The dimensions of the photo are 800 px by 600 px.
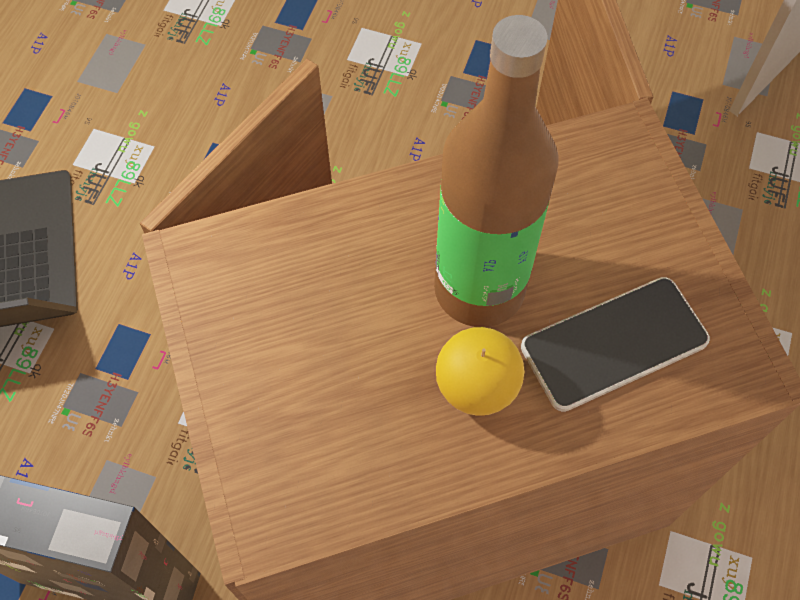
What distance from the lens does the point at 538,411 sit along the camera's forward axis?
0.750 m

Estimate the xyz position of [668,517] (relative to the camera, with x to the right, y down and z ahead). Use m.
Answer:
(0.297, 0.241, 1.066)

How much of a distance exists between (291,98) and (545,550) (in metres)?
0.522

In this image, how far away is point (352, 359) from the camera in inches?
30.28

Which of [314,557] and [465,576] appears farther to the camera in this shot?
[465,576]

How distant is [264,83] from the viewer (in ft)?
4.651

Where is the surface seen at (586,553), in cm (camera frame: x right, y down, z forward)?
(21.5, 29.3, 111.1)

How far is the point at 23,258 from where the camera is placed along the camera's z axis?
50.14 inches

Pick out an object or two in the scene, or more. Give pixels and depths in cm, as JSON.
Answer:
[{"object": "bottle", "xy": [496, 185], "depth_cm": 60.5}]

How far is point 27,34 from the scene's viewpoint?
1.459 meters

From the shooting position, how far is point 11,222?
129.9 cm

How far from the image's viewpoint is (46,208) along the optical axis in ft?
4.294

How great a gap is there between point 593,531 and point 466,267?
1.365ft

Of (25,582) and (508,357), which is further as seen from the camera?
(25,582)

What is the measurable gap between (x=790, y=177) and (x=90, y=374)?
981mm

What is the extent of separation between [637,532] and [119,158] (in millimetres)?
854

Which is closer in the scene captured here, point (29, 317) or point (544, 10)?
point (29, 317)

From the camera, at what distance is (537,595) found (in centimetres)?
109.4
